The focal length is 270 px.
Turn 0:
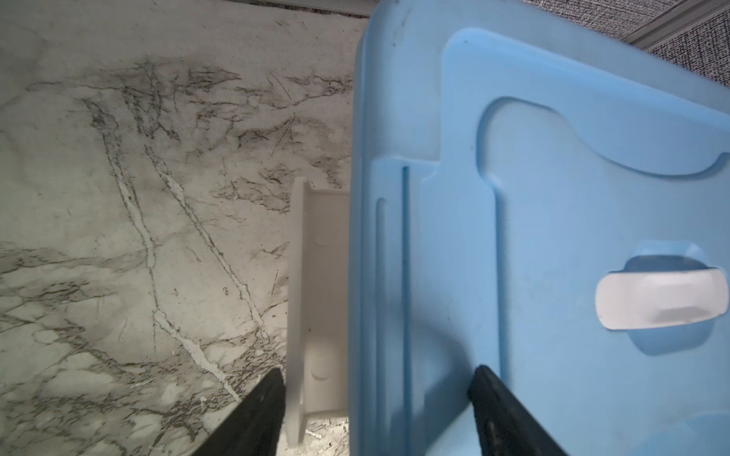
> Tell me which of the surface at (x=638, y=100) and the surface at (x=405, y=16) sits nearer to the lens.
the surface at (x=405, y=16)
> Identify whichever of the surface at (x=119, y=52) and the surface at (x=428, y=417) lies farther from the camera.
the surface at (x=119, y=52)
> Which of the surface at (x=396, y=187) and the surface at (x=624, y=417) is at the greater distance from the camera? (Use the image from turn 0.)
the surface at (x=624, y=417)
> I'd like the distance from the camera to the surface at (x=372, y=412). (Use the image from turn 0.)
72mm
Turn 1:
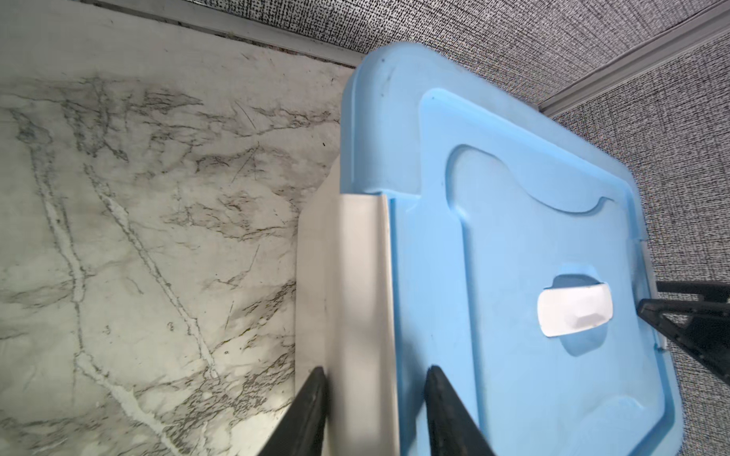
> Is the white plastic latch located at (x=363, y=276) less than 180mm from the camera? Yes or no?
yes
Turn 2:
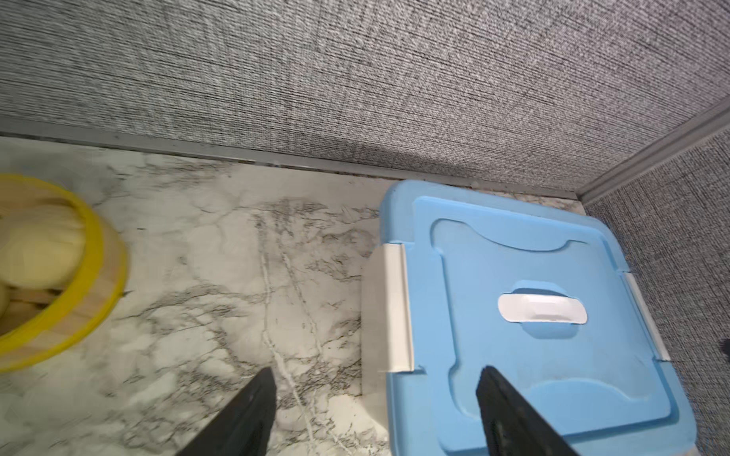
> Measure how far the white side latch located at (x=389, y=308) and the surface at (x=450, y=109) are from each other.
368mm
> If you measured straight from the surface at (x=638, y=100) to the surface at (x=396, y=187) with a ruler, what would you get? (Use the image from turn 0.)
150mm
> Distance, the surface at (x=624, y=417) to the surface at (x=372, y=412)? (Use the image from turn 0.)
125mm
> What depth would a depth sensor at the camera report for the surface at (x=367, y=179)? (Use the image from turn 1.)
94mm
